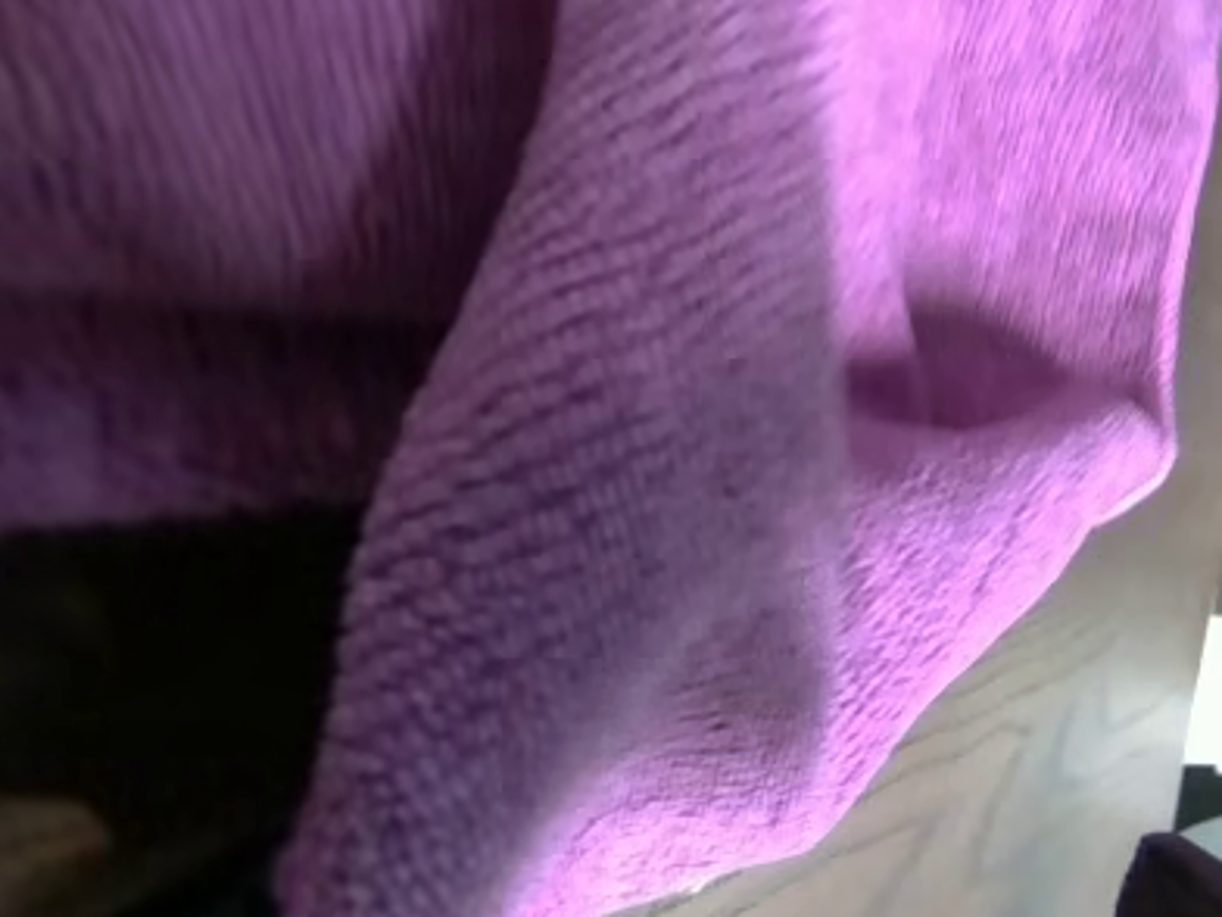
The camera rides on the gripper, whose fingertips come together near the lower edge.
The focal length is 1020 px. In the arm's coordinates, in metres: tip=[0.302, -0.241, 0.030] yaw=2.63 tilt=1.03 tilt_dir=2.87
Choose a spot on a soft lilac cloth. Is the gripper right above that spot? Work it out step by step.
Soft lilac cloth: pixel (774, 198)
Spot straight below the gripper: (609, 846)
Gap right in the picture ≈ 0.014 m
Gap up in the picture ≈ 0.062 m
Picture right, in the arm's axes = (cos(yaw), sin(yaw)) = (cos(2.63), sin(2.63)) = (-0.872, 0.490)
Picture up, in the arm's axes = (-sin(yaw), cos(yaw)) = (-0.490, -0.872)
Move = gap right × picture right + gap up × picture up = 0.014 × (-0.872, 0.490) + 0.062 × (-0.490, -0.872) = (-0.043, -0.047) m
Goal = tip + move = (0.302, -0.241) + (-0.043, -0.047) = (0.259, -0.288) m
Distance to move = √((-0.043)² + (-0.047)²) = 0.064 m
Lined up (within 0.02 m)? 0.064 ≥ 0.02, so no
